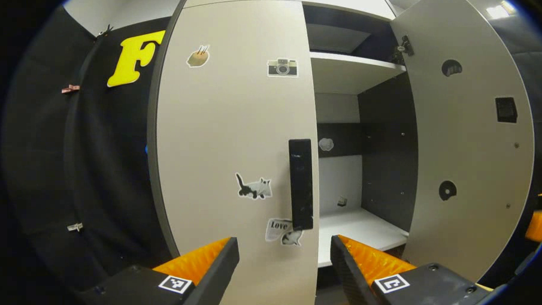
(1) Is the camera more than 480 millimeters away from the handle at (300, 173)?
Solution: no
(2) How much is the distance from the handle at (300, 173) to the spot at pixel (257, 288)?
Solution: Roughly 286 millimeters in a straight line.
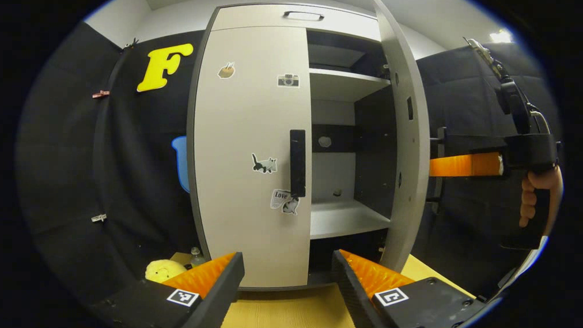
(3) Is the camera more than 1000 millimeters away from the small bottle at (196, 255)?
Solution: no
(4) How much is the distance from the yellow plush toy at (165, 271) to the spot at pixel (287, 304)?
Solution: Roughly 475 millimeters in a straight line.
